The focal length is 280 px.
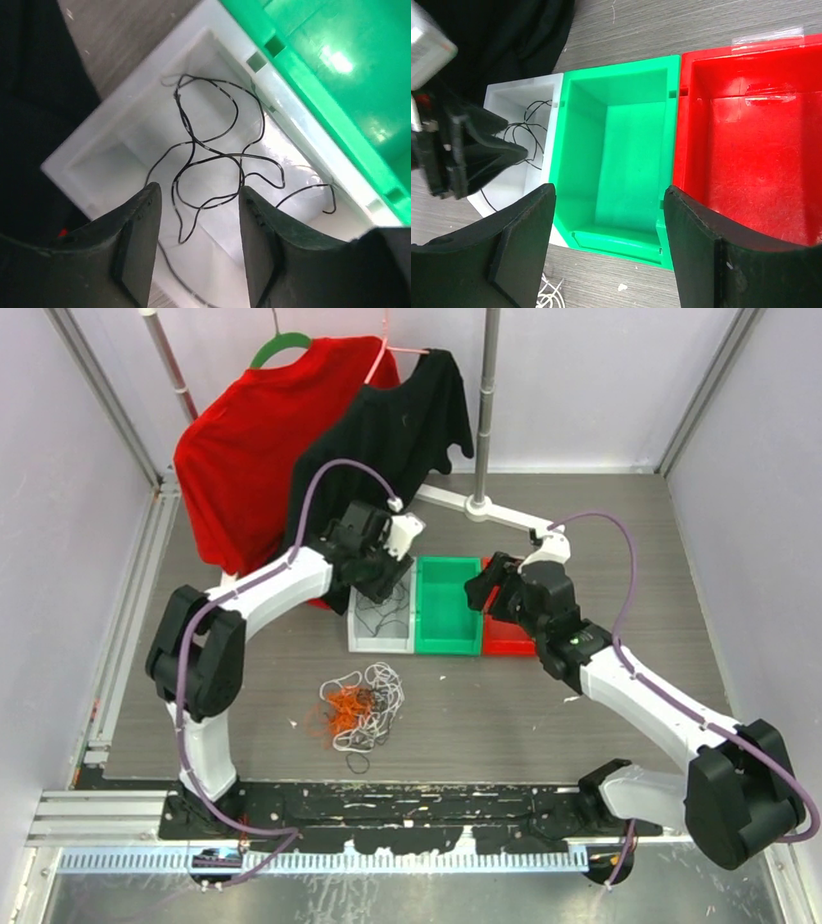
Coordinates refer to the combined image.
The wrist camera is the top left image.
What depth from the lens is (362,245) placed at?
3.9cm

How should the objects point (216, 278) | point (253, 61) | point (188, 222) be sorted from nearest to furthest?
point (253, 61) < point (216, 278) < point (188, 222)

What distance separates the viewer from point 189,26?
0.12 meters

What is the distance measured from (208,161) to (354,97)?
0.366 feet

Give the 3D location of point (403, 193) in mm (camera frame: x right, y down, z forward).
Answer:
(93, 19, 129)

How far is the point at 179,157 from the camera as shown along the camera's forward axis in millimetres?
212

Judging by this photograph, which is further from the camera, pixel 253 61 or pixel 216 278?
pixel 216 278

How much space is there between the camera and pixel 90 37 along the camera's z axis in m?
0.20

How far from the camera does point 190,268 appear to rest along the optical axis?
17.0 centimetres

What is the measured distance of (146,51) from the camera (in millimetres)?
200

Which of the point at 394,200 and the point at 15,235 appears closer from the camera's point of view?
the point at 394,200

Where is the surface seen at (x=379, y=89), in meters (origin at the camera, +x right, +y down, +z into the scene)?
(0.119, -0.044, 0.189)

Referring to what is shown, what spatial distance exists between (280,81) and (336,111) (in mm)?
28

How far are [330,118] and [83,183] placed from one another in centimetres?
12.7

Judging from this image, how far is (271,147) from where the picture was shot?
20.5 centimetres

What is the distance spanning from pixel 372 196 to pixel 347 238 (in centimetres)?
10.5

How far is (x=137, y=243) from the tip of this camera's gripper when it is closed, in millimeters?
59

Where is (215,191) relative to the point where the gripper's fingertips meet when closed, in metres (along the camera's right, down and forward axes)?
(0.012, 0.010, 0.067)

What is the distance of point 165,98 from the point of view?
204mm

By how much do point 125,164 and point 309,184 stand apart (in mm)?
135

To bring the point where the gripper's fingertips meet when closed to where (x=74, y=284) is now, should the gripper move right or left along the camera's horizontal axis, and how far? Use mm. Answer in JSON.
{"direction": "left", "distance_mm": 23}

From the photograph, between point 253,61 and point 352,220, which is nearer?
point 253,61

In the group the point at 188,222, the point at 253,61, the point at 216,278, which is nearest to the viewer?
the point at 253,61

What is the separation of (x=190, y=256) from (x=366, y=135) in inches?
5.86

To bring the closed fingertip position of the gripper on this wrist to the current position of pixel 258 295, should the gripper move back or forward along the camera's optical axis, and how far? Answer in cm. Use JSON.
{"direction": "back", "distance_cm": 5.4}

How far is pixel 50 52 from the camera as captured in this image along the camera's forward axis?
0.644 ft

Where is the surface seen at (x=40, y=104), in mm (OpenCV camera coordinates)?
(-116, -35, 193)
